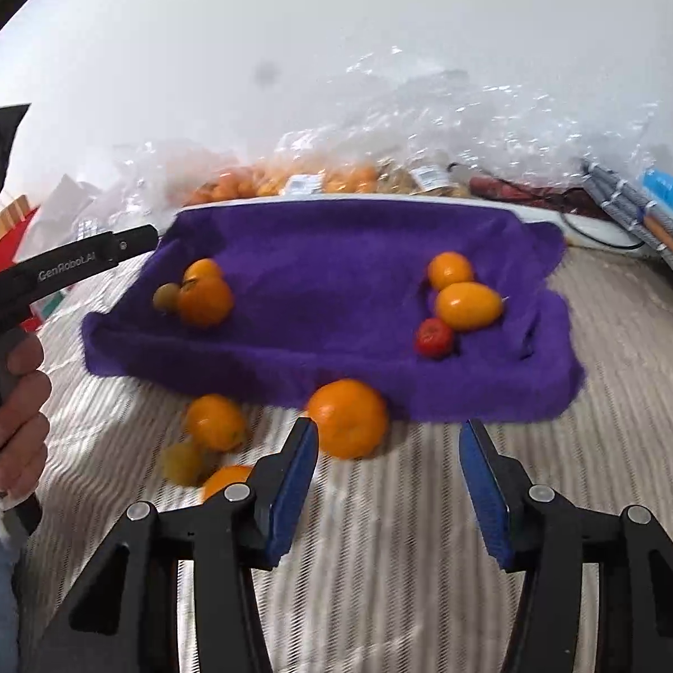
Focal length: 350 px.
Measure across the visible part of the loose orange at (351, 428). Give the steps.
Real size: about 4.0 cm
Edges: (337, 381), (361, 457)
Apparent size = sqrt((361 - 337)^2 + (457 - 381)^2) = 80 px
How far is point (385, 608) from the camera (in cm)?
11.7
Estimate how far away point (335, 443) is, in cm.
15.8
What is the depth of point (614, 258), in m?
0.315
